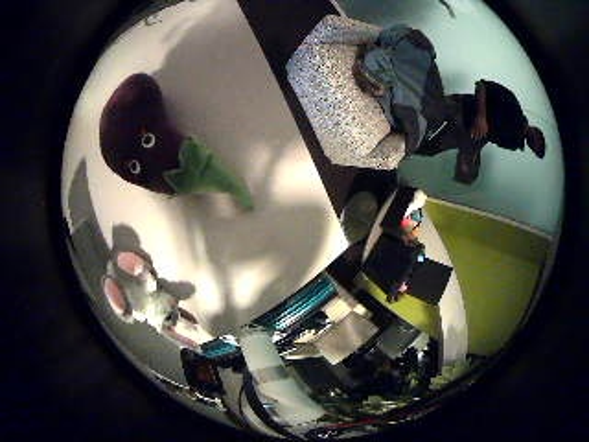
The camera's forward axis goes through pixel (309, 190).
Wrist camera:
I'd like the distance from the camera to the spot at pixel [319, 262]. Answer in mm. 261 millimeters
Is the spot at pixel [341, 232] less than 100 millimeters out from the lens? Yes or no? No
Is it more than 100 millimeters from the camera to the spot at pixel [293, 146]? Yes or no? Yes
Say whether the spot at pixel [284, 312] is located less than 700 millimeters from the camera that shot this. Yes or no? Yes
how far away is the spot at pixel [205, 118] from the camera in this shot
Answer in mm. 127 millimeters
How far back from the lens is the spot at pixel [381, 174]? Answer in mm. 1599 millimeters
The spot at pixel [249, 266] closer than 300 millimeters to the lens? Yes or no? Yes
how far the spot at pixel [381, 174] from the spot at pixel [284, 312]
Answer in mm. 1688 millimeters
